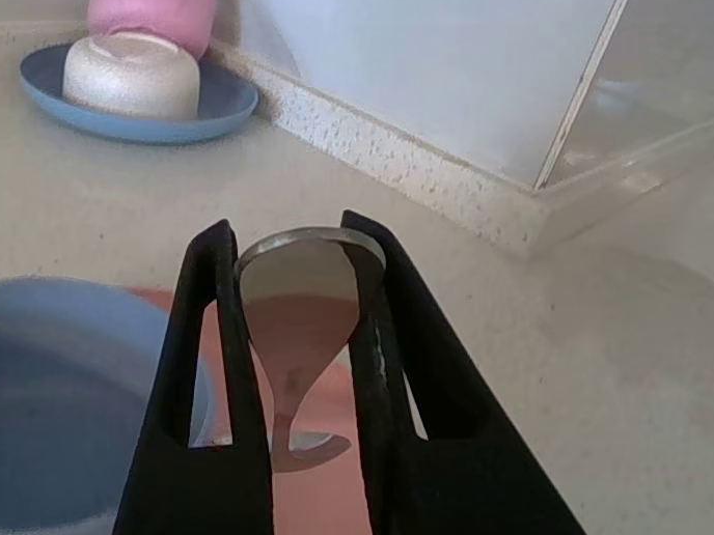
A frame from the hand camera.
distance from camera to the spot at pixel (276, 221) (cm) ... 45.6
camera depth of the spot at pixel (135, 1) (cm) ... 53.9
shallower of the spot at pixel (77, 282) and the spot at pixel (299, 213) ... spot at pixel (77, 282)
